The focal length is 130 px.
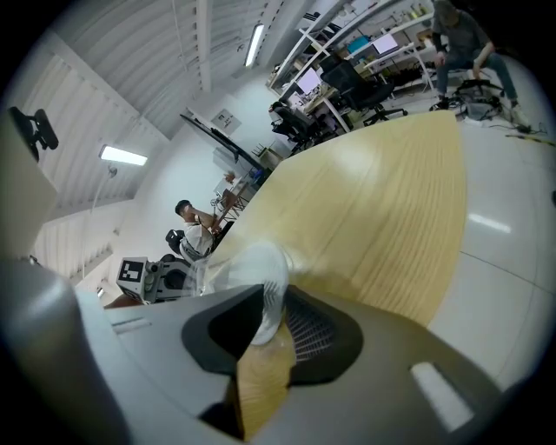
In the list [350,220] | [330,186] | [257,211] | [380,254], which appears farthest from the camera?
[257,211]

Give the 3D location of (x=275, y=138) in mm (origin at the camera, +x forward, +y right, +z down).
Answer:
(3024, -24, -2109)

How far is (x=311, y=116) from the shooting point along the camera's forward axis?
1.851m

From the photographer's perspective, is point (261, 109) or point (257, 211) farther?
point (261, 109)

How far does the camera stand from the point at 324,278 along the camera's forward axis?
123 mm

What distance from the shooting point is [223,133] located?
101.59 inches

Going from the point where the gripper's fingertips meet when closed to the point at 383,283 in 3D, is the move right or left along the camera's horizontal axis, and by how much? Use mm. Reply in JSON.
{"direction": "right", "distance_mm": 90}

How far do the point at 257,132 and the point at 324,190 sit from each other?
342.2 cm

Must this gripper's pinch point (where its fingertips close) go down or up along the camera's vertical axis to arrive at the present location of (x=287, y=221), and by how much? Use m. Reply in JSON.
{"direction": "up", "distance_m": 0.053}

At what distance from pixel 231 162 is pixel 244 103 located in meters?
1.822

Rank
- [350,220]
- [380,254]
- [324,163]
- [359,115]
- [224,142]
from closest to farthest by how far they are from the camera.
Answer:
[380,254] < [350,220] < [324,163] < [224,142] < [359,115]

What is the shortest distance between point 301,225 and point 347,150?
0.176 metres

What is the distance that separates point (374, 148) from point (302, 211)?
6.34 inches

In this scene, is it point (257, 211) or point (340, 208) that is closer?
point (340, 208)

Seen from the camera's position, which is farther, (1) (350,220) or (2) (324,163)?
(2) (324,163)

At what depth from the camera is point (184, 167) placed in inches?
101.59

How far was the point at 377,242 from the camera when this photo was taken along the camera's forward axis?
0.102 m

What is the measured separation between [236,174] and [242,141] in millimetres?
1083

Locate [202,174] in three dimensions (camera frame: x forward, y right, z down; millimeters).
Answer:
(2763, -1742, -1110)

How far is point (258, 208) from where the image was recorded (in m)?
0.433

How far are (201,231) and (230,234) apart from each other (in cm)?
109.8

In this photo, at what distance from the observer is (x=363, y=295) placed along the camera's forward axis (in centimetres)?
8.7

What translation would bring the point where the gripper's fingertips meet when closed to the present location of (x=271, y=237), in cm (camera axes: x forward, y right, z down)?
(14.7, -0.3, -2.1)

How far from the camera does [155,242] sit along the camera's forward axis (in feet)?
8.606

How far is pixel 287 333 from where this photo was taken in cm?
11.0

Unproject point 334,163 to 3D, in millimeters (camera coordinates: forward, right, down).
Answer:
(230, 112, -111)

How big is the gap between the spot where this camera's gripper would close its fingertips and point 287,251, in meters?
0.089
